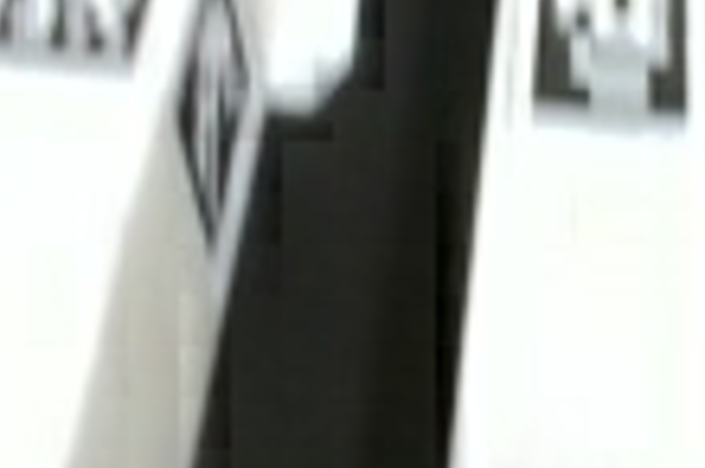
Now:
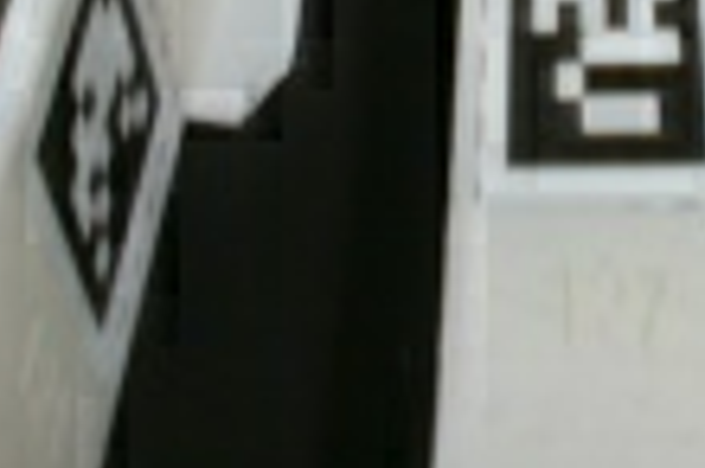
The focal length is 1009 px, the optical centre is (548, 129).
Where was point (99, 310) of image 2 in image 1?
[210, 243]
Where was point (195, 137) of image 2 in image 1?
[276, 128]
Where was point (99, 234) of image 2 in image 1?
[209, 183]
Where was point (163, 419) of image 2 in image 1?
[255, 332]
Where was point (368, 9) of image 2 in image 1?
[408, 16]
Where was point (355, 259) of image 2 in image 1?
[402, 209]
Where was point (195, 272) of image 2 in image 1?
[276, 221]
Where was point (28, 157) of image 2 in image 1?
[167, 115]
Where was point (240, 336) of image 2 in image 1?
[313, 269]
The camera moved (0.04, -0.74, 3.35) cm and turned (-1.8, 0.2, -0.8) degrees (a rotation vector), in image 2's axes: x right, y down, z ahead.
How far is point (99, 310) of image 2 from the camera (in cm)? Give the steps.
In image 1: (210, 243)
Lens distortion: small, but non-square pixels can throw off triangulation
Estimated depth ≈ 11.4 cm
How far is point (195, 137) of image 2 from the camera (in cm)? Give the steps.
In image 1: (276, 128)
Lens distortion: small
Without the rotation = (276, 128) rotated by (1.8, -0.2, 0.8) degrees = (272, 92)
Parallax in x = 272 - 195 = 77 px
Pixels from centre = 272 - 548 = -276 px
Depth = (focal length * move right - pixels from centre * move ahead) / parallax = (1009 * 0.04 - (-276) * 3.35) / 77 = (40.36 - (-924.6)) / 77 = 964.96 / 77 = 12.5 cm
